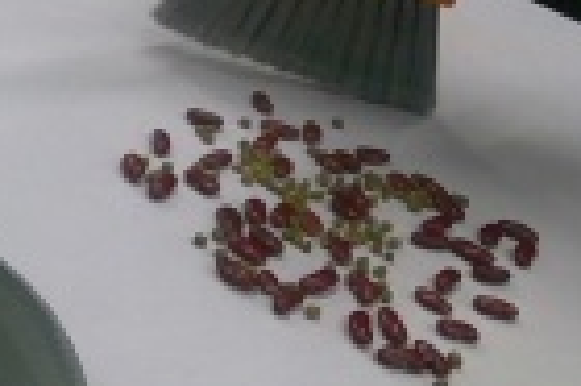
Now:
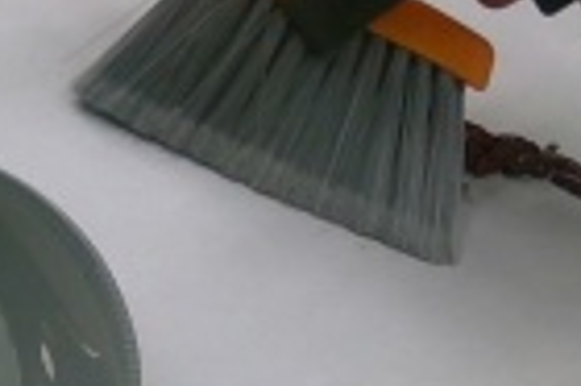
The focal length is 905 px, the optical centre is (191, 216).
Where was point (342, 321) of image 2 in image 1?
[297, 383]
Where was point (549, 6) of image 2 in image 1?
moved
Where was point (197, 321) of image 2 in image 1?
[156, 384]
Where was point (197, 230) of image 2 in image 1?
[158, 294]
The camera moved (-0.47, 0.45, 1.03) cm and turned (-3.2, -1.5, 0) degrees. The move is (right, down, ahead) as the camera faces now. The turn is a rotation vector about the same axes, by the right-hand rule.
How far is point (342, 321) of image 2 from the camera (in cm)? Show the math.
Match in image 1: (297, 383)
Lens distortion: small
Corrected for the turn = (297, 383) rotated by (3.2, 1.5, 0) degrees = (320, 332)
Disparity in x = 320 - 342 = -22 px
Pixels from centre = 320 - 191 = 129 px
Depth = (focal length * move right - pixels from centre * move ahead) / disparity = (905 * (-0.47) - 129 * 1.03) / (-22) = (-425.35 - 132.87) / (-22) = -558.22 / (-22) = 25.4 cm
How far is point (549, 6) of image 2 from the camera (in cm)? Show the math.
Match in image 1: it moved, so can't triangulate
Estimated depth ≈ 27.2 cm
